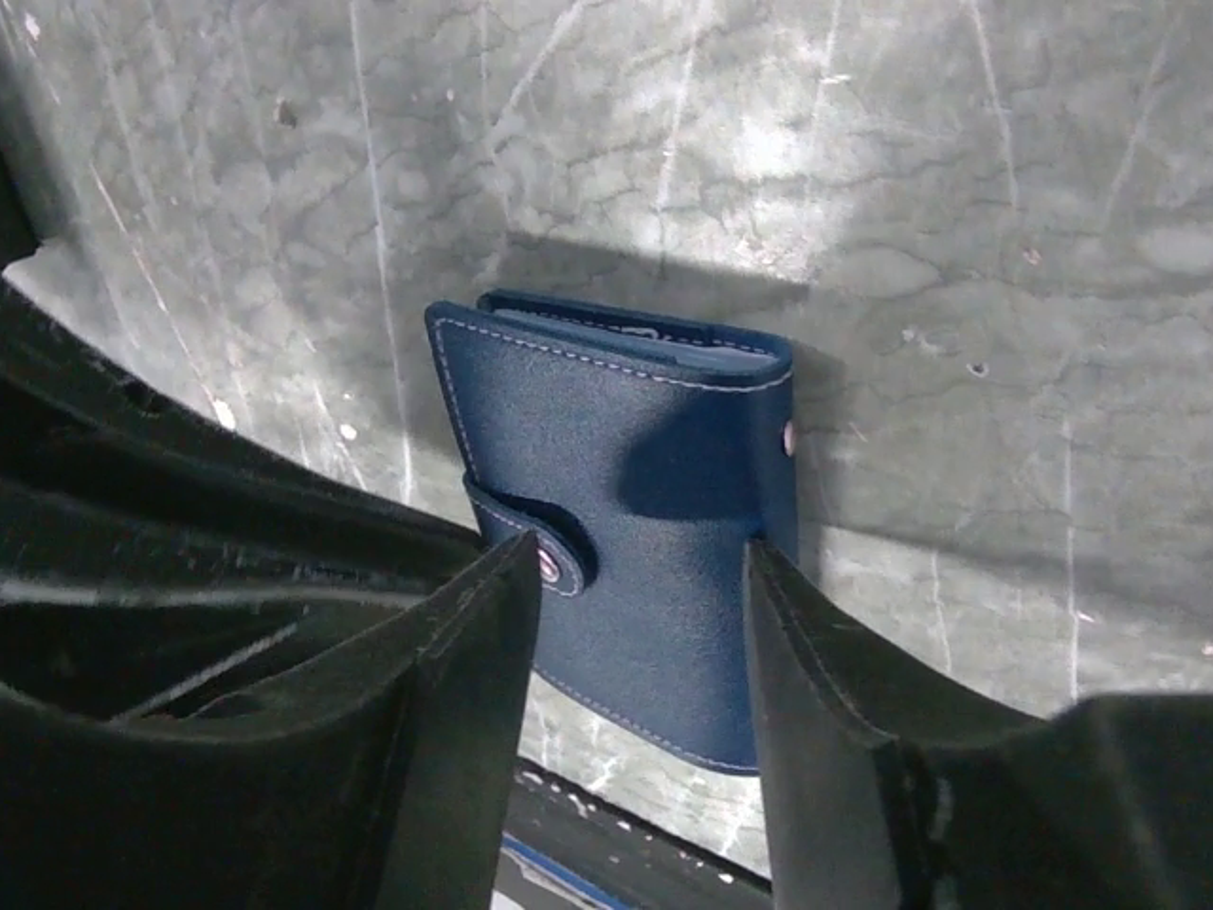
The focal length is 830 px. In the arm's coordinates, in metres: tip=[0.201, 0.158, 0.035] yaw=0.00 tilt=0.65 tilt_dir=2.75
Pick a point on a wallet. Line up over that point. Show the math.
Wallet: pixel (618, 406)
Going straight down, the gripper lands at: (671, 524)
Error right in the image ~ -0.011 m
Error up in the image ~ 0.023 m
Image right, in the arm's axes = (cos(yaw), sin(yaw)) = (cos(0.00), sin(0.00)) = (1.000, 0.000)
Image up, in the arm's axes = (-sin(yaw), cos(yaw)) = (0.000, 1.000)
Move = error right * image right + error up * image up = -0.011 * (1.000, 0.000) + 0.023 * (0.000, 1.000) = (-0.011, 0.023) m
New position = tip + move = (0.201, 0.158) + (-0.011, 0.023) = (0.190, 0.181) m
Distance to move = sqrt((-0.011)**2 + 0.023**2) = 0.025 m
Lined up before the move (within 0.02 m)? 0.025 >= 0.02, so no
